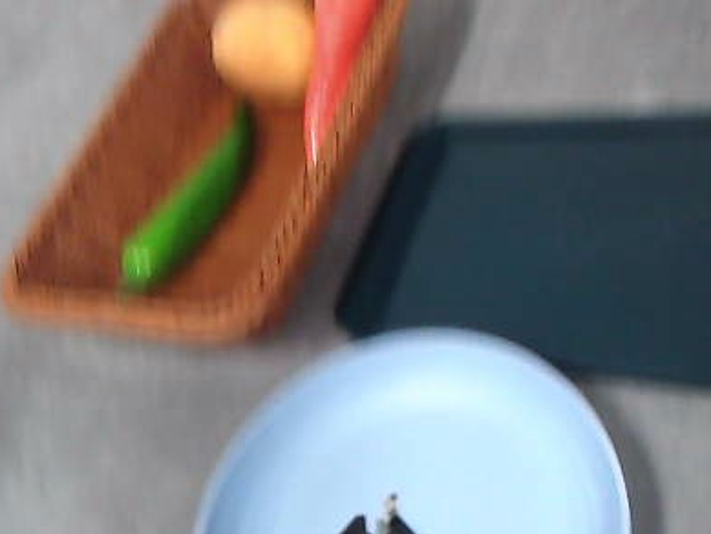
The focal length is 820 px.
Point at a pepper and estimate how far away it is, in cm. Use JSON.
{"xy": [169, 234], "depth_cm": 48.8}
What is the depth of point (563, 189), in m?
0.443
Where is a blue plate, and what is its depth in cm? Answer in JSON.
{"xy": [454, 421], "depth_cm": 40.1}
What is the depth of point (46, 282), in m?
0.504
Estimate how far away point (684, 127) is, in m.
0.432
